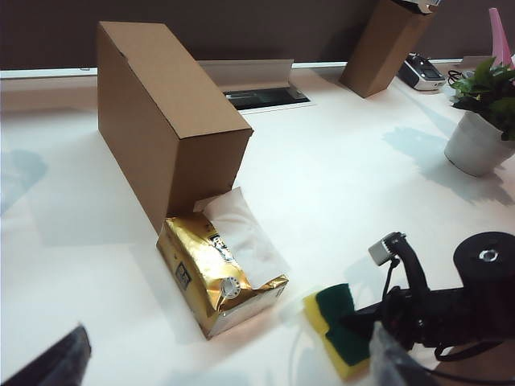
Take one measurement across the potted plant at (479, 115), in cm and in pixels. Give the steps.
Physical span ≈ 26.6 cm
Endpoints: (479, 64), (479, 175)
Apparent span = 175 − 64 = 111 px
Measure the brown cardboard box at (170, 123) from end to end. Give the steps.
Physical span ≈ 25.7 cm
Endpoints: (111, 21), (212, 195)
Apparent span = √((212 − 111)² + (195 − 21)²) = 201 px
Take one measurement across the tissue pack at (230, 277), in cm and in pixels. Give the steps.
Physical span ≈ 13.8 cm
Endpoints: (196, 213), (251, 316)
Apparent span = √((251 − 196)² + (316 − 213)²) = 117 px
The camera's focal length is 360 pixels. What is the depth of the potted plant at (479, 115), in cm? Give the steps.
Distance from the camera = focal length × physical span / apparent span = 360 × 26.6 / 111 = 86.3 cm
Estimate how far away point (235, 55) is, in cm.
82.6
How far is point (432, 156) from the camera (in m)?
0.912
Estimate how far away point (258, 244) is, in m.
0.450
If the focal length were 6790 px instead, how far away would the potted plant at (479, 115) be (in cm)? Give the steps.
Distance from the camera = focal length × physical span / apparent span = 6790 × 26.6 / 111 = 1627.2 cm
